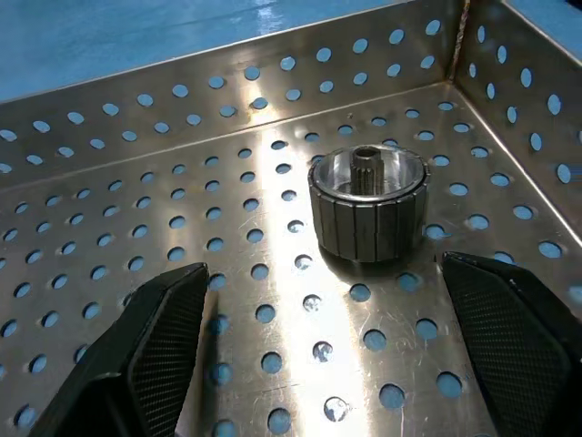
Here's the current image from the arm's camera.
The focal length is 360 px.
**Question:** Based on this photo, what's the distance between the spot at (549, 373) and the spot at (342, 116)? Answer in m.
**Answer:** roughly 0.124 meters

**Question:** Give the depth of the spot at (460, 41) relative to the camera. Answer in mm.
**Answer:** roughly 145 millimeters

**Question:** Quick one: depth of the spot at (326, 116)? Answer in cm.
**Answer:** roughly 16.0 centimeters

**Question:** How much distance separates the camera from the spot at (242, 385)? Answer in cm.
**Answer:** roughly 10.0 centimeters

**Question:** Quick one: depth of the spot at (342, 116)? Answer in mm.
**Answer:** roughly 159 millimeters

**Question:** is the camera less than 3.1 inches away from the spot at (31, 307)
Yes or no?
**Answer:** no

